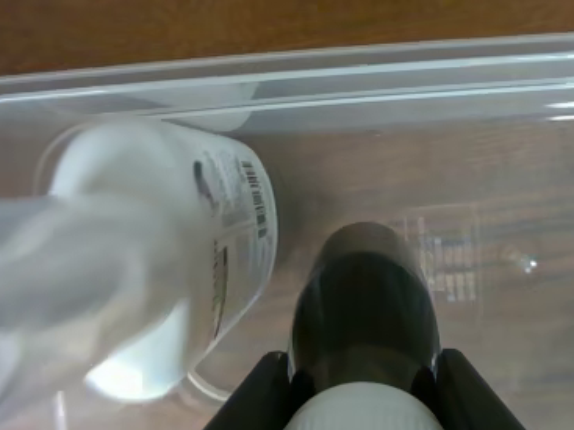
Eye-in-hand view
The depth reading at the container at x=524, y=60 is 97 millimetres.
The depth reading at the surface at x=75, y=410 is 229 millimetres.
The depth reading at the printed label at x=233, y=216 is 141 millimetres.
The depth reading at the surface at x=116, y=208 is 103 millimetres.
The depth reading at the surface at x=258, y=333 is 215 millimetres.
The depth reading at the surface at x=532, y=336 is 199 millimetres.
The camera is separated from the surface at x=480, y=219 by 197 millimetres.
